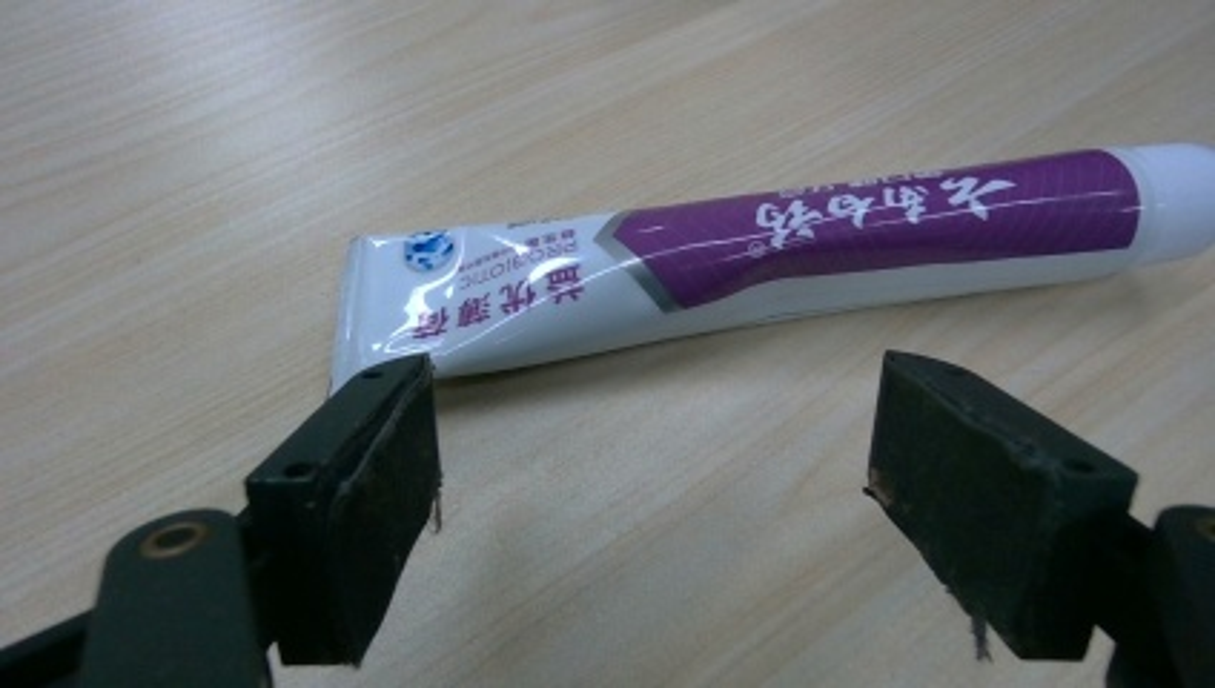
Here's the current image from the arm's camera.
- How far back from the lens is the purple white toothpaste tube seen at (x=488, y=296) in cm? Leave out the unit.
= 13.7
